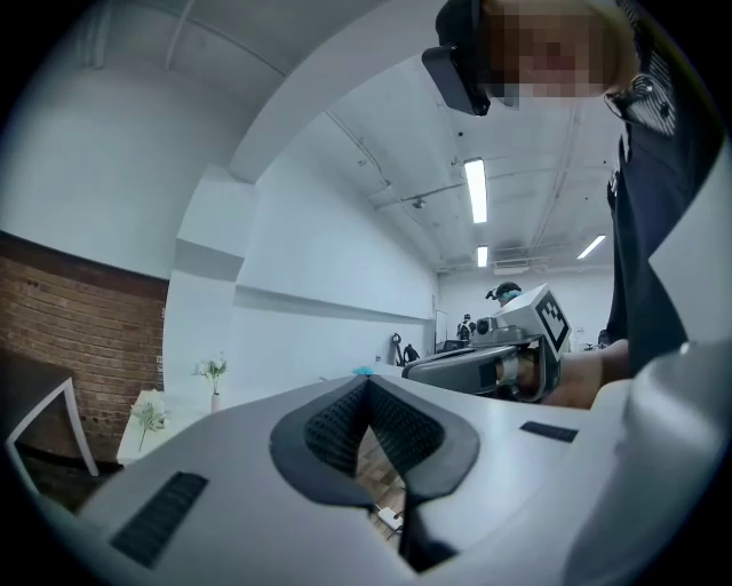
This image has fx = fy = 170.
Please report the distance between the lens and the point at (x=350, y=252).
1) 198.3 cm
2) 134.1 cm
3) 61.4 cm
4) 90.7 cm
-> 1
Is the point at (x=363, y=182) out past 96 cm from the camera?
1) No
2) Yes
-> 2
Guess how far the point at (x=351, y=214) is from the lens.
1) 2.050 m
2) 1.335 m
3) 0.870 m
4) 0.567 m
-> 1
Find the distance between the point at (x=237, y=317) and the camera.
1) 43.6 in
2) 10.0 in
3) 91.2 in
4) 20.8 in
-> 1
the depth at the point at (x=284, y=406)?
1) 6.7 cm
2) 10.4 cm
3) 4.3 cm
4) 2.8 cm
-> 1
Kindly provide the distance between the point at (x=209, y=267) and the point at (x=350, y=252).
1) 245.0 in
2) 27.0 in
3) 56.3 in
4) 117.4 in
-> 3
